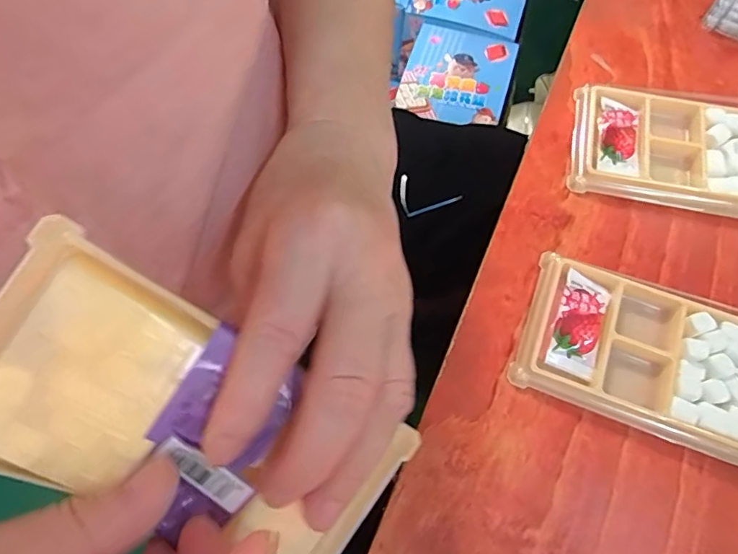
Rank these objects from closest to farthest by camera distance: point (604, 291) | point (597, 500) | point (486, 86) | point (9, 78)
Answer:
1. point (9, 78)
2. point (597, 500)
3. point (604, 291)
4. point (486, 86)

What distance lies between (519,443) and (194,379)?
17.2cm

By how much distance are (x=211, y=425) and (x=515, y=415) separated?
16.7 centimetres

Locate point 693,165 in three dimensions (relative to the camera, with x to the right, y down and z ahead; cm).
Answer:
(20.1, -6.9, 30.9)

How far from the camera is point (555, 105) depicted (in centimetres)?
33.7

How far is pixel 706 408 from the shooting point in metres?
0.25

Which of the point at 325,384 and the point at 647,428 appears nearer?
the point at 325,384

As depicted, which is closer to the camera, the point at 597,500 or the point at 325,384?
the point at 325,384

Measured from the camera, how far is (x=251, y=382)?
15.0cm

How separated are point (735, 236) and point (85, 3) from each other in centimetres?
34.5

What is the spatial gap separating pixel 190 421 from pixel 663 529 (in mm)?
228

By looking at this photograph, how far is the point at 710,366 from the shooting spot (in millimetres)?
256

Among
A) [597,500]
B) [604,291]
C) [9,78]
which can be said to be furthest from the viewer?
[604,291]

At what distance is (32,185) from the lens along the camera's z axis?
0.16 metres

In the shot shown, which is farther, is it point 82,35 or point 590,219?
point 590,219

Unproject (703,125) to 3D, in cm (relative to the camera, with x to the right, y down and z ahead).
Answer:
(20.9, -9.4, 31.2)

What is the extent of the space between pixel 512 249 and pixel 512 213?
0.02 meters

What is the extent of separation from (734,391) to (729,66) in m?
0.24

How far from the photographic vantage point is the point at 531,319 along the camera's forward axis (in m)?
0.28

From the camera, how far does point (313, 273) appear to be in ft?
0.51

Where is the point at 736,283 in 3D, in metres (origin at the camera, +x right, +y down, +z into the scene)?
(0.209, 0.004, 0.285)

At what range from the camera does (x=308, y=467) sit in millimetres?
151

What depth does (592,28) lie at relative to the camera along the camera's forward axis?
35.3 centimetres
